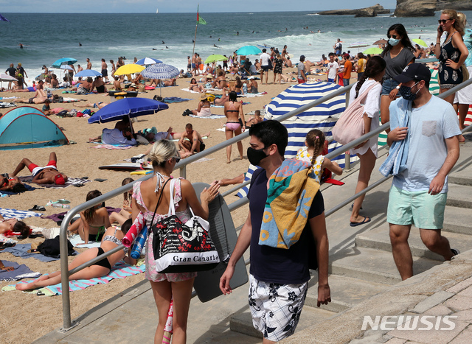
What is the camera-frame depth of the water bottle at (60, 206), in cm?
914.8
